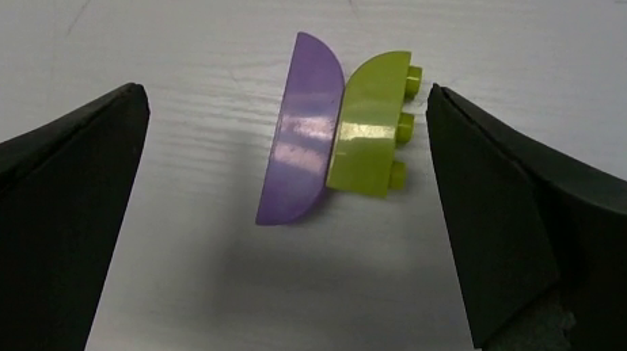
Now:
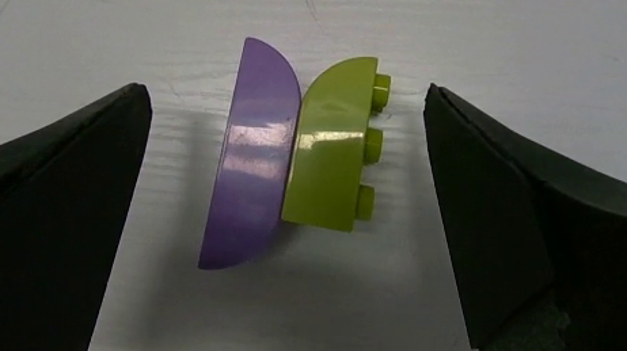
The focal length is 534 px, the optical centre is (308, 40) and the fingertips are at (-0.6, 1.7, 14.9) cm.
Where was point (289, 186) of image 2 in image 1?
[333, 159]
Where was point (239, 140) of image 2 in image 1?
[291, 119]
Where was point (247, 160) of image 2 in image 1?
[297, 136]
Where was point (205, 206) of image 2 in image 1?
[261, 175]
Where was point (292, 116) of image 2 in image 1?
[336, 100]
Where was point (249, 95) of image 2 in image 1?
[299, 81]
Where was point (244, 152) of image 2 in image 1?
[295, 130]
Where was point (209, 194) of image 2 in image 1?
[265, 165]
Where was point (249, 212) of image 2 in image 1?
[298, 179]
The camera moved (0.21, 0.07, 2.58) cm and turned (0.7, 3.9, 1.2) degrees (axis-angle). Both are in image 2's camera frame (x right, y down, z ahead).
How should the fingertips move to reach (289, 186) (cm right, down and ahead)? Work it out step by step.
Same point in image 1: (333, 159)
Lens distortion: small
With the camera's turn undone = (333, 159) rotated by (-0.7, -3.9, -1.2) degrees = (299, 166)
Shift in y = 166 - 186 = -20 px
Pixels from centre = 166 - 40 = 126 px
Depth = (focal length · move down - pixels from centre · move ahead) / shift = (534 · 0.07 - 126 · 2.58) / (-20) = (37.38 - 325.08) / (-20) = -287.7 / (-20) = 14.4 cm
Right of the camera = (x - centre x) · depth / focal length = (289 - 308) · 14.4 / 534 = -0.5 cm
Down from the camera = (y - centre y) · depth / focal length = (186 - 40) · 14.4 / 534 = 3.9 cm
Offset = (right, down, depth) - fingertips = (-0.5, 3.9, 14.4) - (-0.6, 1.7, 14.9) = (0.1, 2.2, -0.5) cm
Would closing now pinch that exact spot? maybe
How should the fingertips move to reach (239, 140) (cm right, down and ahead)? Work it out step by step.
Same point in image 1: (291, 119)
Lens distortion: small
With the camera's turn undone = (291, 119) rotated by (-0.7, -3.9, -1.2) degrees = (256, 127)
Shift in x = 256 - 239 = 17 px
Pixels from centre = 256 - 308 = -52 px
Depth = (focal length · move right - pixels from centre · move ahead) / shift = (534 · 0.21 - (-52) · 2.58) / 17 = (112.14 - (-134.16)) / 17 = 246.3 / 17 = 14.5 cm
Right of the camera = (x - centre x) · depth / focal length = (239 - 308) · 14.5 / 534 = -1.9 cm
Down from the camera = (y - centre y) · depth / focal length = (140 - 40) · 14.5 / 534 = 2.7 cm
Offset = (right, down, depth) - fingertips = (-1.9, 2.7, 14.5) - (-0.6, 1.7, 14.9) = (-1.3, 1.0, -0.4) cm
Would closing now pinch that exact spot? yes
